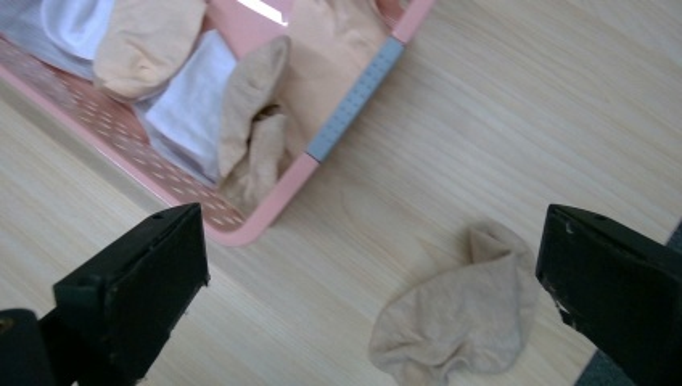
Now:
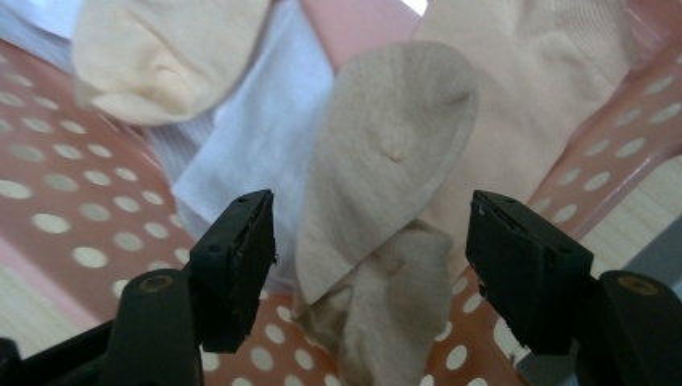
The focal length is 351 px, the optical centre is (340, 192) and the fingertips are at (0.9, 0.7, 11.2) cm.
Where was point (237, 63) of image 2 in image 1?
[181, 57]
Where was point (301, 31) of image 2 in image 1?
[217, 43]
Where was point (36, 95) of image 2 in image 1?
[68, 92]
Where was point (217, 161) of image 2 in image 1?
[170, 102]
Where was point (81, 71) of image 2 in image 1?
[98, 72]
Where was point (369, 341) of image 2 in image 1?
[256, 191]
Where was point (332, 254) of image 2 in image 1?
[234, 147]
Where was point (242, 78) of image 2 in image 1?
[184, 64]
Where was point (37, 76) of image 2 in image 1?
[69, 83]
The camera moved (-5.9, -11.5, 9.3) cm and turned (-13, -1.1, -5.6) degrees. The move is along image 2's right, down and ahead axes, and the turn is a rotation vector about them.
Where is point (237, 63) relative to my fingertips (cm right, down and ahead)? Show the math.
Same point in image 1: (181, 57)
Lens distortion: small
With the camera's turn undone = (181, 57) rotated by (13, 1.1, 5.6) degrees = (189, -61)
Parallax in y = -61 − 63 = -124 px
Pixels from centre = -61 − 192 = -253 px
Depth = (focal length × move down − pixels from centre × move ahead) ÷ parallax = (351 × (-11.5) − (-253) × 9.3) ÷ (-124) = (-4036.5 − (-2352.9)) ÷ (-124) = -1683.6 ÷ (-124) = 13.6 cm
Right of the camera = (x − centre x) × depth ÷ focal length = (237 − 340) × 13.6 ÷ 351 = -4.0 cm
Down from the camera = (y − centre y) × depth ÷ focal length = (63 − 192) × 13.6 ÷ 351 = -5.0 cm
From the fingertips = (right, down, depth) − fingertips = (-4.0, -5.0, 13.6) − (0.9, 0.7, 11.2) = (-4.9, -5.7, 2.4) cm
Would the fingertips close on that exact spot? no
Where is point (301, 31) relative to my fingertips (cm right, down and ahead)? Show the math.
Same point in image 1: (217, 43)
Lens distortion: small
With the camera's turn undone = (217, 43) rotated by (13, 1.1, 5.6) degrees = (229, -75)
Parallax in y = -75 − 31 = -106 px
Pixels from centre = -75 − 192 = -267 px
Depth = (focal length × move down − pixels from centre × move ahead) ÷ parallax = (351 × (-11.5) − (-267) × 9.3) ÷ (-106) = (-4036.5 − (-2483.1)) ÷ (-106) = -1553.4 ÷ (-106) = 14.7 cm
Right of the camera = (x − centre x) × depth ÷ focal length = (301 − 340) × 14.7 ÷ 351 = -1.6 cm
Down from the camera = (y − centre y) × depth ÷ focal length = (31 − 192) × 14.7 ÷ 351 = -6.7 cm
From the fingertips = (right, down, depth) − fingertips = (-1.6, -6.7, 14.7) − (0.9, 0.7, 11.2) = (-2.5, -7.4, 3.5) cm
Would the fingertips close on that exact spot? no
